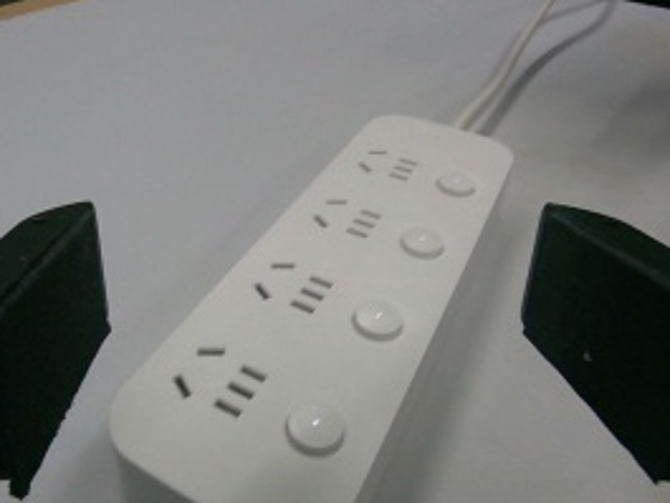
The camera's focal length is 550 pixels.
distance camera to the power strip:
14.6 cm
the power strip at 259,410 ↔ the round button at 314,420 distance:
1.5 cm
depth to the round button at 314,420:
14.4 cm
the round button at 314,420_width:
1.5 cm
